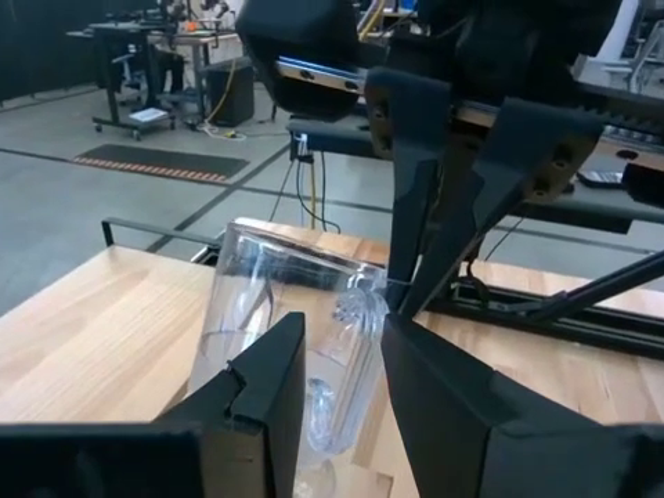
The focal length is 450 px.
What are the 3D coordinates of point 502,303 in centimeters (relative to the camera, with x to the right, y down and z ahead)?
(24.5, 7.9, 65.9)

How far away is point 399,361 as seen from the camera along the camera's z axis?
3.63 inches

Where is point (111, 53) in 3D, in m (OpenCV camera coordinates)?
(-1.915, -1.698, 3.764)

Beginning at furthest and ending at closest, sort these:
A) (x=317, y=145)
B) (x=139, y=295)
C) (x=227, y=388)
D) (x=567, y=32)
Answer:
(x=317, y=145)
(x=139, y=295)
(x=567, y=32)
(x=227, y=388)

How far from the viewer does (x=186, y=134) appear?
3.965m

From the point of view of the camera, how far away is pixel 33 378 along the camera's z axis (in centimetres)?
31.7

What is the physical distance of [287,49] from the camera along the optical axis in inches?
6.95

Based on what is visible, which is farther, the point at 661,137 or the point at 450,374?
the point at 661,137

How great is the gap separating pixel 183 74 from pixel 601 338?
4.635 meters

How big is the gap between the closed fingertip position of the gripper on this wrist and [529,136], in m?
0.083

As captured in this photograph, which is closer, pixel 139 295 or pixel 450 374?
pixel 450 374

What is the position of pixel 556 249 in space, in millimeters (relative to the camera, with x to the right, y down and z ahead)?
(1152, 4, 2366)

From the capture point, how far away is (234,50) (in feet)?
15.260

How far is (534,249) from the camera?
2350 mm

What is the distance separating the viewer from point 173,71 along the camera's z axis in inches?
171.03

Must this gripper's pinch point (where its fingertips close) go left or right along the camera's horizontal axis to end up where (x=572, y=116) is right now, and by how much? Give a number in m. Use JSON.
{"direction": "right", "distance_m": 0.066}

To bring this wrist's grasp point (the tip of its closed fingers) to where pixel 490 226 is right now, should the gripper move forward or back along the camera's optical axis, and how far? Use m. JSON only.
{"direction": "forward", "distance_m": 0.039}

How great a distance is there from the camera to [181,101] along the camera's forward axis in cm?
423.9

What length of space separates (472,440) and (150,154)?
12.555 feet

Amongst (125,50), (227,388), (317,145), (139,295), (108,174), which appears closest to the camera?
(227,388)

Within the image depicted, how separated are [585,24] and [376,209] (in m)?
2.681

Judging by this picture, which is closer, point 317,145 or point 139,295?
point 139,295

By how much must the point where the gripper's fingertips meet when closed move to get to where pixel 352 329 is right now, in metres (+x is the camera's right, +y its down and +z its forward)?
(0.002, 0.005, 0.028)

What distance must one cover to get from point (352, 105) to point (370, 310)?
10.6 cm

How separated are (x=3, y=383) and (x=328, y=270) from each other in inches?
12.18

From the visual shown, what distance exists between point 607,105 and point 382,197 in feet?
9.370

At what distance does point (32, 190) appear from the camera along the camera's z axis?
285.3cm
